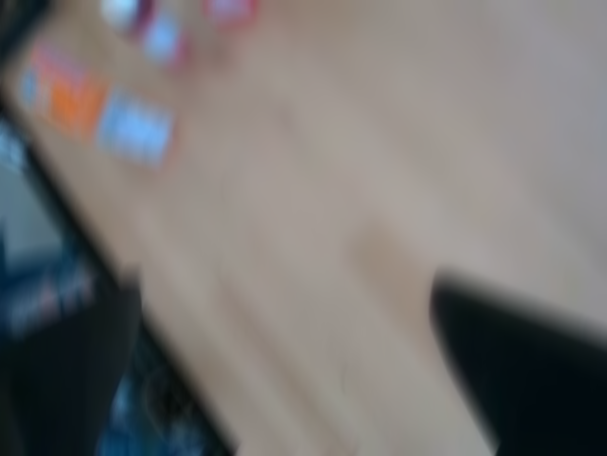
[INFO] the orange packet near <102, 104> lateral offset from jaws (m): left by 0.12
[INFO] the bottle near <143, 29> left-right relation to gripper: left
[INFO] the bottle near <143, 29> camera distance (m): 0.35
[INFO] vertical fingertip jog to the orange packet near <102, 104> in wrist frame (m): up by 0.03
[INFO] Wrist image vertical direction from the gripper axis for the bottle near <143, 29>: up
